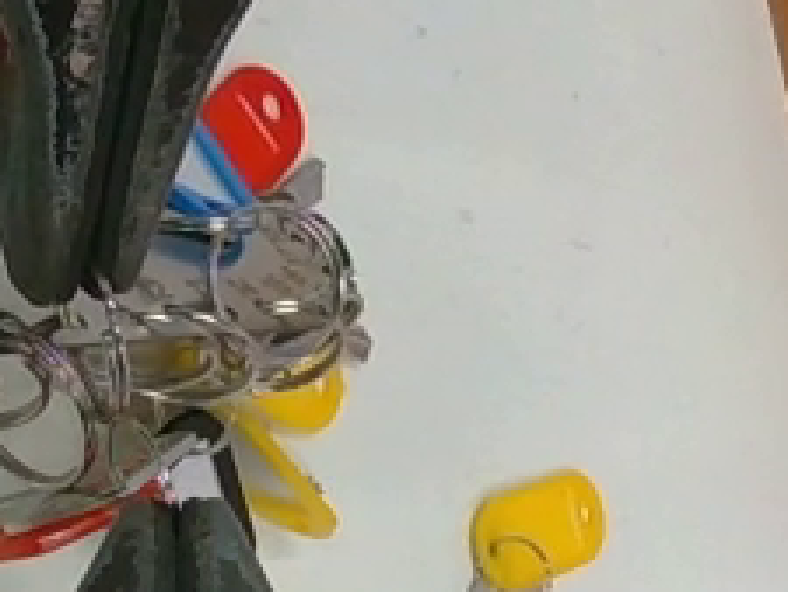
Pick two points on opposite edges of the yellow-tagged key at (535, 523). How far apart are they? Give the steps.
Actual span ~ 2.2 cm
Endpoints: (523, 485), (554, 578)
Apparent span = sqrt((554 - 523)**2 + (578 - 485)**2) = 98 px
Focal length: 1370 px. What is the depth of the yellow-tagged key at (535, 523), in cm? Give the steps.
Depth = focal length * actual span / apparent span = 1370 * 2.2 / 98 = 30.8 cm
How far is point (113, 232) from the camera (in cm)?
14.4
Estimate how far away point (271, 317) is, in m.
0.195
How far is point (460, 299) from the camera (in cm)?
30.6
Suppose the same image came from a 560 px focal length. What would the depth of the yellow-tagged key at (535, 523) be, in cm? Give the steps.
Depth = focal length * actual span / apparent span = 560 * 2.2 / 98 = 12.6 cm
